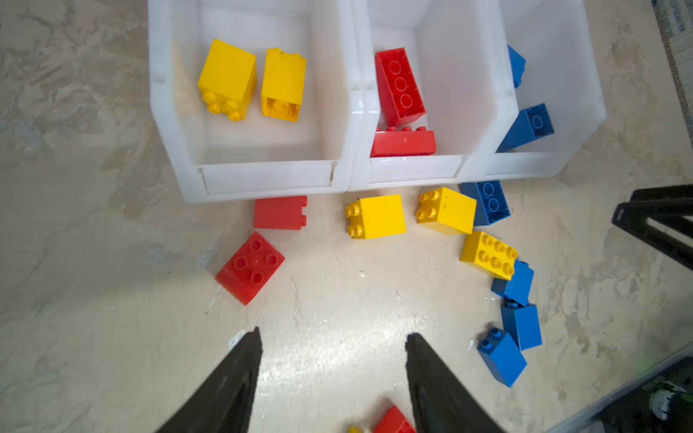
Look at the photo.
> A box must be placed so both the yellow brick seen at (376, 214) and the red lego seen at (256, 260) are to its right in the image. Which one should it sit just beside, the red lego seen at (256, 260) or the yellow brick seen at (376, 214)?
the red lego
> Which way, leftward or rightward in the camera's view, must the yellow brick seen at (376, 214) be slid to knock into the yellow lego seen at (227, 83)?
leftward
